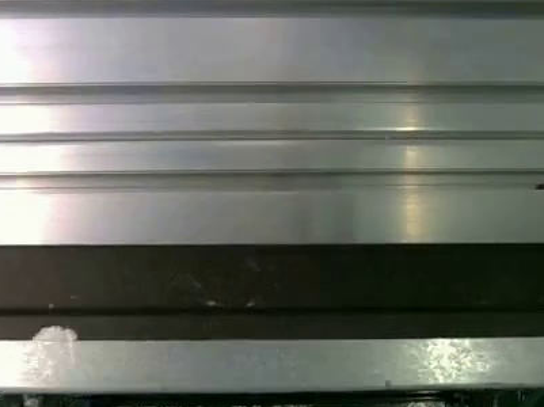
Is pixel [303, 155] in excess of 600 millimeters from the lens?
No
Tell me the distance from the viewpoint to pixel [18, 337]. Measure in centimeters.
Approx. 6.3 centimeters
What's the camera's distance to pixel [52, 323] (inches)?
Approx. 2.5 inches
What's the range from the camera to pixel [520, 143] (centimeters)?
Approx. 26.5 centimeters
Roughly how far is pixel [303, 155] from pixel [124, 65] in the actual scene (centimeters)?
Approx. 9.1 centimeters
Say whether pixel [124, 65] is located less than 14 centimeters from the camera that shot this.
No
